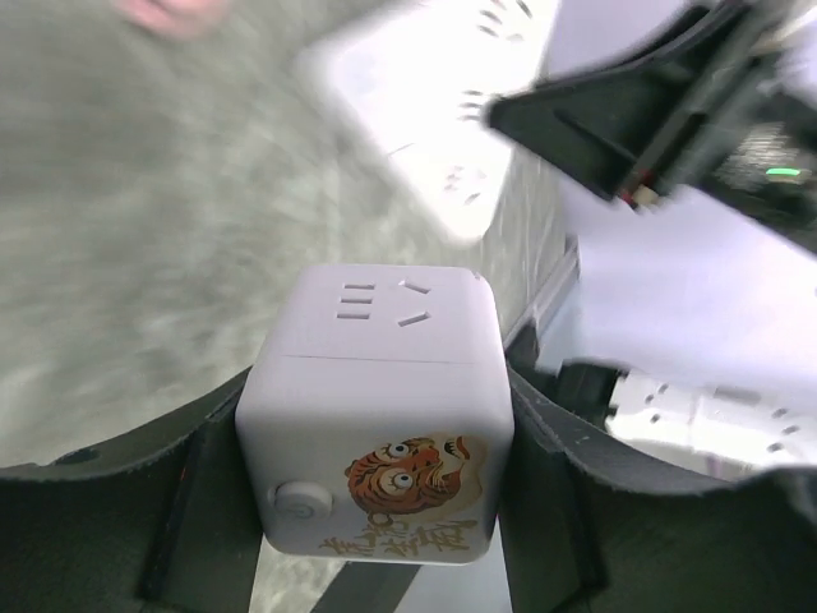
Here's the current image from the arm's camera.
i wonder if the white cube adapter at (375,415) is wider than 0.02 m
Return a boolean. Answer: True
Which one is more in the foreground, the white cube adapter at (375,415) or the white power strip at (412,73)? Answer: That's the white cube adapter.
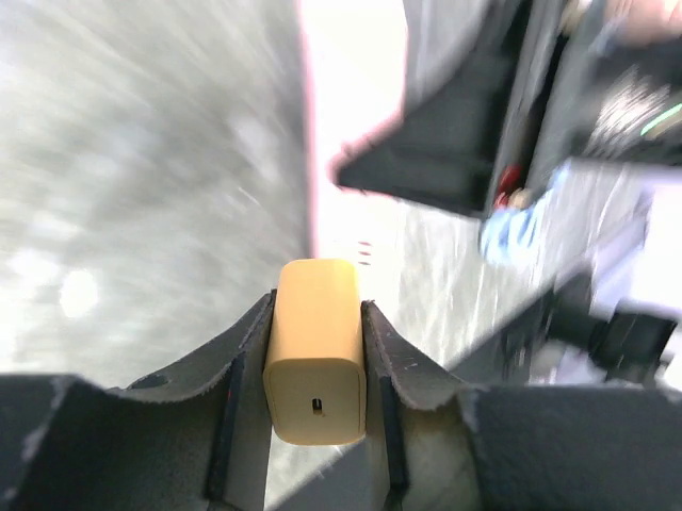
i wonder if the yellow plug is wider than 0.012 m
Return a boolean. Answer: True
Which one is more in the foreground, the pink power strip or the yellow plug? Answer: That's the yellow plug.
